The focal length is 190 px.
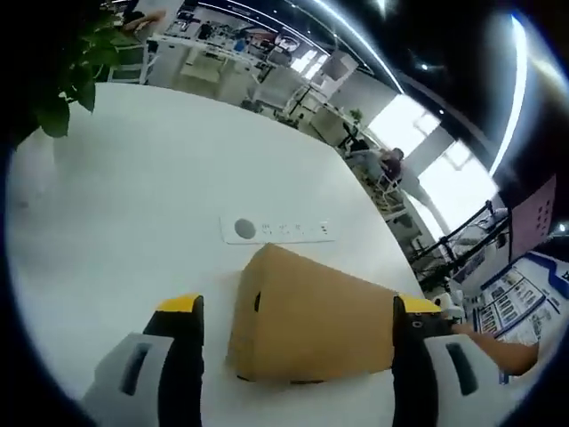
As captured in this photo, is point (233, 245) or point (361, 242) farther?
point (361, 242)

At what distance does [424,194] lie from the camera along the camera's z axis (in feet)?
13.586

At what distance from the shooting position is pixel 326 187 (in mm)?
644

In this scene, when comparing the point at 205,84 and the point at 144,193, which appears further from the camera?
the point at 205,84

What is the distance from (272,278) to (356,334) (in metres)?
0.141

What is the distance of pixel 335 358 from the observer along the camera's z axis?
0.168 metres

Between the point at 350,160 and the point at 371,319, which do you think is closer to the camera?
the point at 371,319

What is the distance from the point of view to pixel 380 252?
1.964ft

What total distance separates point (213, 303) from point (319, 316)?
141mm

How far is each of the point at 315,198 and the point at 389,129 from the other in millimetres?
5697

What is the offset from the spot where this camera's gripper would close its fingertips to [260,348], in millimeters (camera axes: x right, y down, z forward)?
(-27, 66, 13)

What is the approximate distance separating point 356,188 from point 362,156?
2640 mm

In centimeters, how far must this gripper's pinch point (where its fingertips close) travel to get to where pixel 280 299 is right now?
7.1

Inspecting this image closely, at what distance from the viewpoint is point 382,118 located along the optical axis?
15.957 ft

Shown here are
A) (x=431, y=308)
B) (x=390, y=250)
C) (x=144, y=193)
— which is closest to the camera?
(x=431, y=308)

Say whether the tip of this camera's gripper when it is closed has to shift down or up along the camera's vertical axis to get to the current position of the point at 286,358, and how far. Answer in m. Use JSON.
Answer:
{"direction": "down", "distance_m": 0.082}

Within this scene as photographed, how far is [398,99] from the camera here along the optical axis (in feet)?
14.553

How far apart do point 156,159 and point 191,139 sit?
127mm

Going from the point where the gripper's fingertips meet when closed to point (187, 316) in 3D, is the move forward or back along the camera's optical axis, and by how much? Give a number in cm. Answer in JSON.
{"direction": "back", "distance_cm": 4.8}

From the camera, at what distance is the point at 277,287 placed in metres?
0.192

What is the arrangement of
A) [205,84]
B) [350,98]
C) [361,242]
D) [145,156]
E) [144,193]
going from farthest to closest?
1. [350,98]
2. [205,84]
3. [361,242]
4. [145,156]
5. [144,193]

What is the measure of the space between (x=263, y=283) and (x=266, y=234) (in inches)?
6.86

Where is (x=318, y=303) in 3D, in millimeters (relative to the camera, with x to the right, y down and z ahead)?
(29, 103, 209)

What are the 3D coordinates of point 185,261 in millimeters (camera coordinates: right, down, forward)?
(-156, 62, 232)

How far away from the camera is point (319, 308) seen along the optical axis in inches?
8.09

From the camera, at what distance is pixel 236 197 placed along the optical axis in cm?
36.7

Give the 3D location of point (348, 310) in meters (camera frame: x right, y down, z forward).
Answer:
(0.075, 0.128, 0.231)
